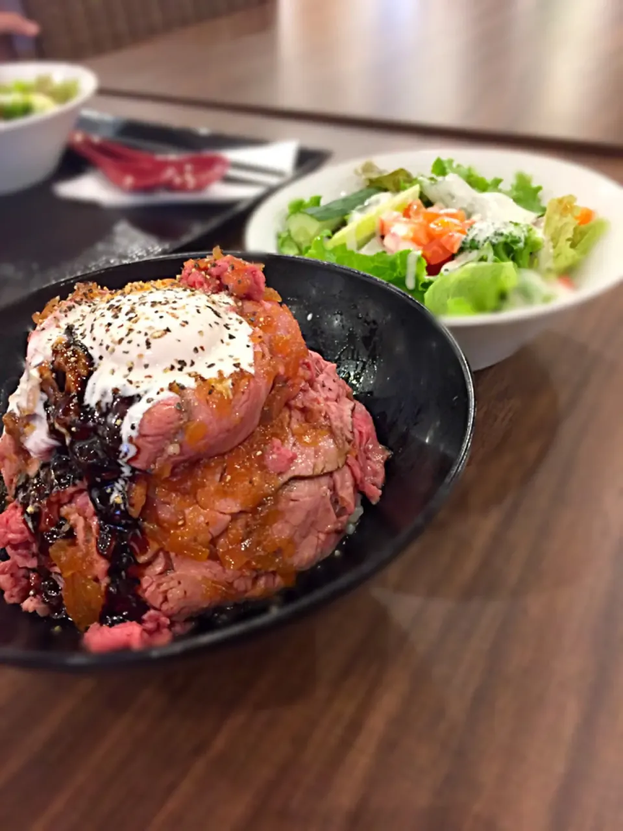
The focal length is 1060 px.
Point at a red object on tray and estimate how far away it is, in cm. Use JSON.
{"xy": [148, 165], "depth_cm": 64.2}
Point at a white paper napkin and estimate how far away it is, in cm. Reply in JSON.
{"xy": [217, 192], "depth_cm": 62.3}
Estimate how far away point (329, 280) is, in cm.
43.2
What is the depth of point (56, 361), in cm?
37.2
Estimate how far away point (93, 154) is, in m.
0.677
